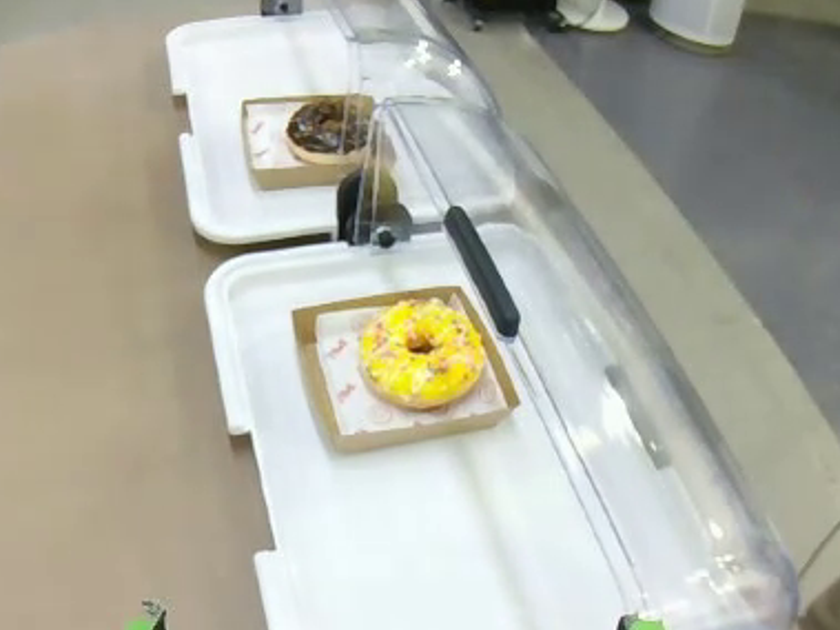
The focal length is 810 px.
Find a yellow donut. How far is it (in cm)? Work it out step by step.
Pixel: (422, 353)
Edge pixels: (362, 354), (484, 354)
Size in the image = 484 - 362 = 122 px
Physical size ≈ 9.1 cm
Distance = focal length * physical size / size in the image = 810 * 9.1 / 122 = 60.4 cm
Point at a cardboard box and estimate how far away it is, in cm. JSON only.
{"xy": [479, 415], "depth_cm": 57.6}
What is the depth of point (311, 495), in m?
0.55
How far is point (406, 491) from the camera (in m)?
0.55
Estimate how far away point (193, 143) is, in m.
0.77
